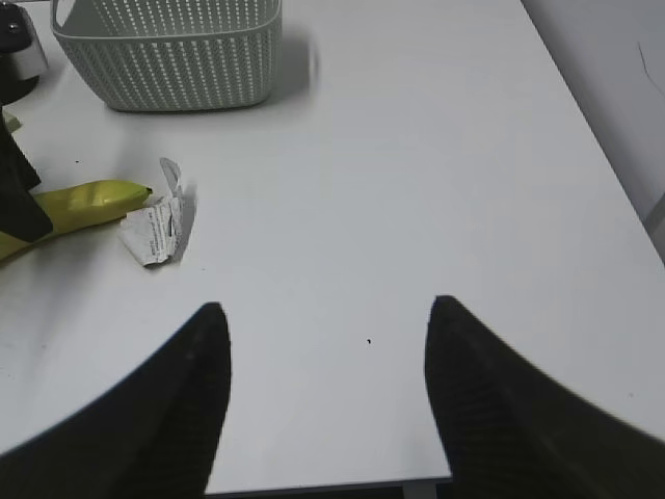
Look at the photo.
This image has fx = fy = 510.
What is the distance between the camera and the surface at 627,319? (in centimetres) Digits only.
37.0

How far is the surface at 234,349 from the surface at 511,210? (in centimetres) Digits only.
25.2

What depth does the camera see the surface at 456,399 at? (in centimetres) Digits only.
9.9

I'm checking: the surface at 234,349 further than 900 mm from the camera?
nope

